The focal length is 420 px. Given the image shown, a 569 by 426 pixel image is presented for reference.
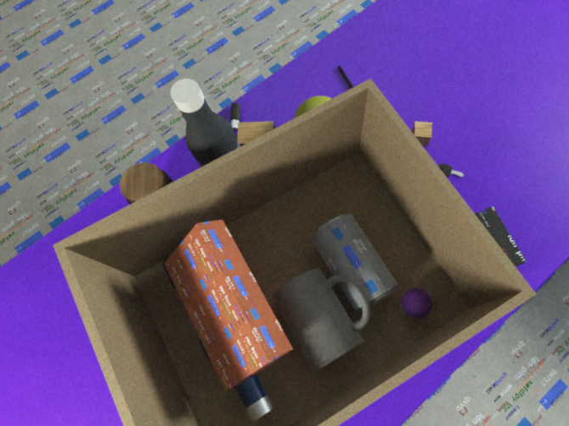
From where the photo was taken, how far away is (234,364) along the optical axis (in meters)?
0.457

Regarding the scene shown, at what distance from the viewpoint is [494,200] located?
600 millimetres

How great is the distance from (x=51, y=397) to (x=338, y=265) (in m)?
0.418

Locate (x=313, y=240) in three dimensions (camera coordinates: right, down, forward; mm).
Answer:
(40, 38, 564)

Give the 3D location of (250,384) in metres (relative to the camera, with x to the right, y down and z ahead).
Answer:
(-0.041, 0.208, 0.509)

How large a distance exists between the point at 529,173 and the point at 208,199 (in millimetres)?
478

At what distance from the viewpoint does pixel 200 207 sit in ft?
1.755

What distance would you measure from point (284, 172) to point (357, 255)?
152 millimetres

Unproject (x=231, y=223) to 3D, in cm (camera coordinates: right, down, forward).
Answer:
(-7.8, 1.6, 62.7)

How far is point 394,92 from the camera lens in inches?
26.66

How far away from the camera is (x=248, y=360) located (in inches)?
17.38

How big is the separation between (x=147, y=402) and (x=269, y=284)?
214mm

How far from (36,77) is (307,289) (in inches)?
74.61

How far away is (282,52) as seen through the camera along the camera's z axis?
1.821 m

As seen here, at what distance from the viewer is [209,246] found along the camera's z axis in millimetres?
466

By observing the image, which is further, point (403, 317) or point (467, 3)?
point (467, 3)

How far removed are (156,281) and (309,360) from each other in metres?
0.251

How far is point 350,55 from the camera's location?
0.710 meters

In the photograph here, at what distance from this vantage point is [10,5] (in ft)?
6.727
